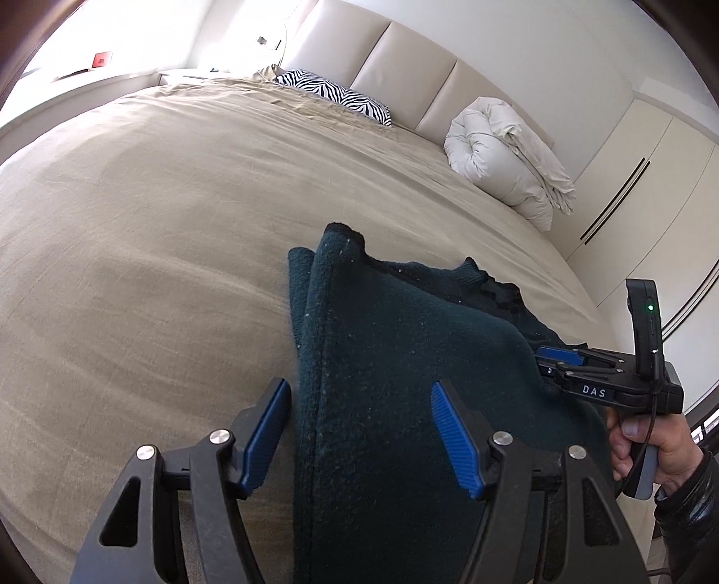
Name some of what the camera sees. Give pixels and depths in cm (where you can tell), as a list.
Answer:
- rolled white duvet [508, 157]: 92.9 cm
- zebra-print pillow [333, 95]: 99.3 cm
- window ledge [90, 86]
- padded headboard [405, 59]

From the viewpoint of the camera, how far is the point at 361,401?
11.8 cm

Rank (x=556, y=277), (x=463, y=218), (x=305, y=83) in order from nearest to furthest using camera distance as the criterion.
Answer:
(x=463, y=218), (x=556, y=277), (x=305, y=83)

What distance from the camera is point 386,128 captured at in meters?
1.031

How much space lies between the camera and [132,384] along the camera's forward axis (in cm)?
8.4

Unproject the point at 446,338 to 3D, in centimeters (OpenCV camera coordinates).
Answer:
(5.7, 1.9, 17.7)

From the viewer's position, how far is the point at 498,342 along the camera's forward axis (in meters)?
0.203

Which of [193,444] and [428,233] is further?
[428,233]

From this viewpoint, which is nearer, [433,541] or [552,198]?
[433,541]

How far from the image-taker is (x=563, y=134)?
1375 mm

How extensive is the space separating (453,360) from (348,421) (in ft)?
0.297

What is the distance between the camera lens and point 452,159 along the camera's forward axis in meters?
1.147

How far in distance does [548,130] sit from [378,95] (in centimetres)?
134.0

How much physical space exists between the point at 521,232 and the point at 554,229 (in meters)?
1.623

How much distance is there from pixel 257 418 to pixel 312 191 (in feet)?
0.804

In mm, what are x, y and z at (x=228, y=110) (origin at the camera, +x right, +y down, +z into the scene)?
(-231, -353, 350)

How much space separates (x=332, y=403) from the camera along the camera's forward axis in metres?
0.110

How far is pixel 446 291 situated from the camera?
9.40 inches
